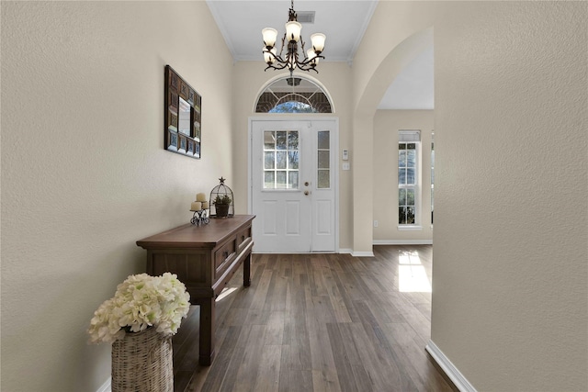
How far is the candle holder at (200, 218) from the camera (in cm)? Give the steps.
Endpoints: (190, 219), (209, 219)
True span ≈ 15.7 cm
Span in the image = 209 - 190 = 19 px
Focal length ≈ 280 px
Distance from the camera = focal length · true span / span in the image = 280 · 15.7 / 19 = 231.4 cm
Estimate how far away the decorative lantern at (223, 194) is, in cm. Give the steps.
Endpoints: (221, 176), (223, 217)
True span ≈ 40.0 cm
Span in the image = √((223 - 221)² + (217 - 176)²) = 41 px
Distance from the camera = focal length · true span / span in the image = 280 · 40.0 / 41 = 273.2 cm
